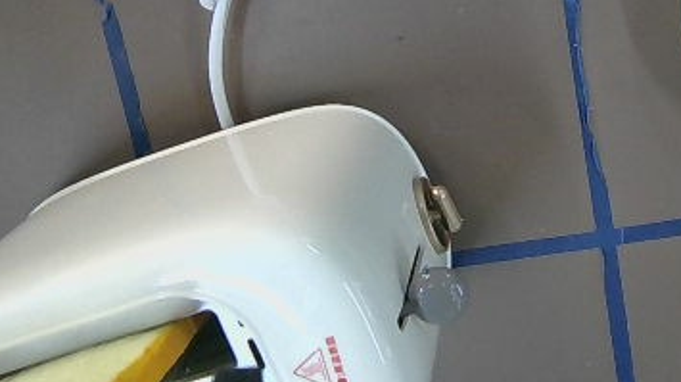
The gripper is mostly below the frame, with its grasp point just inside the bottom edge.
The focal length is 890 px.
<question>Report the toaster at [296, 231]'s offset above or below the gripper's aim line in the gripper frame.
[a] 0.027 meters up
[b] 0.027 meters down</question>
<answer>b</answer>
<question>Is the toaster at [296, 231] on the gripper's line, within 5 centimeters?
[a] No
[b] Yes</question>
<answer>a</answer>
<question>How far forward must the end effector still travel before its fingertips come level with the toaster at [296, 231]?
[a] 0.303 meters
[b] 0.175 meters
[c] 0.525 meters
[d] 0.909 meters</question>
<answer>b</answer>
